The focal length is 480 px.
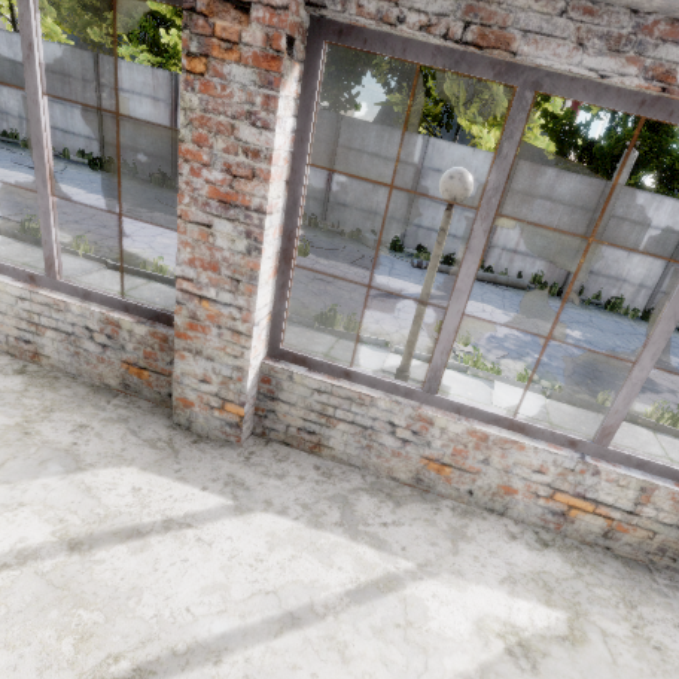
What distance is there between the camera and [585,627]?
275cm

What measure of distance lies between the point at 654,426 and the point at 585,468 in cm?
637

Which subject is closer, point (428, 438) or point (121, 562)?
point (121, 562)

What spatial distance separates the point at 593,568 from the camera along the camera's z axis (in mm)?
3230

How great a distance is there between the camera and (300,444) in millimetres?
3882

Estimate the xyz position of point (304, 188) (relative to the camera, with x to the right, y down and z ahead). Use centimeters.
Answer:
(-22, -99, 333)

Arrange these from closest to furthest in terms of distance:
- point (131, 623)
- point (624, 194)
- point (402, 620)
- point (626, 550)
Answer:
point (131, 623) → point (402, 620) → point (626, 550) → point (624, 194)

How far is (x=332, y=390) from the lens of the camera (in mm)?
3623

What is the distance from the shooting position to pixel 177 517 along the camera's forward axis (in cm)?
305

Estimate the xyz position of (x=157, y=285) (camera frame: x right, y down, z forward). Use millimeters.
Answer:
(-3584, -1012, 9914)

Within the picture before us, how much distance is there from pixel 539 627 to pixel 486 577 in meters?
0.43

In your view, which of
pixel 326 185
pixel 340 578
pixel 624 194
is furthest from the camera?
pixel 326 185

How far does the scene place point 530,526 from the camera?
3530mm

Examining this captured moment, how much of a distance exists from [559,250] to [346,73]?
469 inches

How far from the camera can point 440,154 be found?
1649 cm

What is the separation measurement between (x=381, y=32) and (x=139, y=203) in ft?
48.2

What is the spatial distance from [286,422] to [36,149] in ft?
8.80

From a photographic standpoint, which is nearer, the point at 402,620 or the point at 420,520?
the point at 402,620

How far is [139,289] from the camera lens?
9.52 meters

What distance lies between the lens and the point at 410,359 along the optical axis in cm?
525

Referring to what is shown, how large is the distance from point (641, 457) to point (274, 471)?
2.70 m

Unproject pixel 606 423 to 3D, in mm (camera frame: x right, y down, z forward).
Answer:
(1906, 606, 3220)

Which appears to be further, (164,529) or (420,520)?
(420,520)
